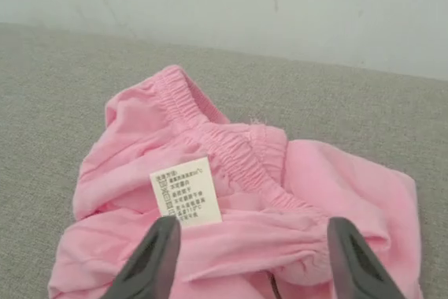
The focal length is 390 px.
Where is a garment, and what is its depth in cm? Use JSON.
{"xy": [290, 184], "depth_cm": 20.8}
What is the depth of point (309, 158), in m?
0.207
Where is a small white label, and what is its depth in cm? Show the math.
Position in the image: (182, 181)
Opposite edges: (178, 164), (192, 226)
Size in pixels = sqrt((192 - 178)**2 + (226 - 164)**2) = 64 px
Actual size ~ 2.5 cm
Distance from the camera = focal length * actual size / size in pixels = 390 * 2.5 / 64 = 15.2 cm
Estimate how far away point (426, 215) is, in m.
0.238
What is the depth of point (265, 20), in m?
0.529
